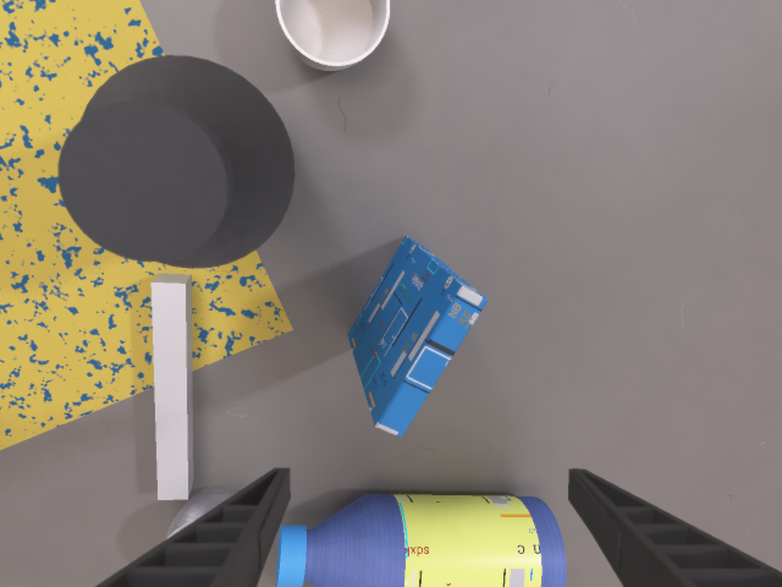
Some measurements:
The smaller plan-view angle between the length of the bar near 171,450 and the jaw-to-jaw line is 85 degrees.
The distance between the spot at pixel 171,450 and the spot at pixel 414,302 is 15 centimetres.
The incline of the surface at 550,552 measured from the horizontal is 43 degrees.
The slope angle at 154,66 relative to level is 64 degrees.
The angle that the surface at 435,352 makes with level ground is 0 degrees.
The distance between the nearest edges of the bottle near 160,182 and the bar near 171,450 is 3 centimetres.
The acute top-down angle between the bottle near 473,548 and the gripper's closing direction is 9 degrees.
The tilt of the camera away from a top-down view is 20 degrees.
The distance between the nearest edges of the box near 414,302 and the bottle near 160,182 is 7 centimetres.
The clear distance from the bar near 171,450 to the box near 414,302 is 8 centimetres.
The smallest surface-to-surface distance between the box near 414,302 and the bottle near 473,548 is 8 centimetres.
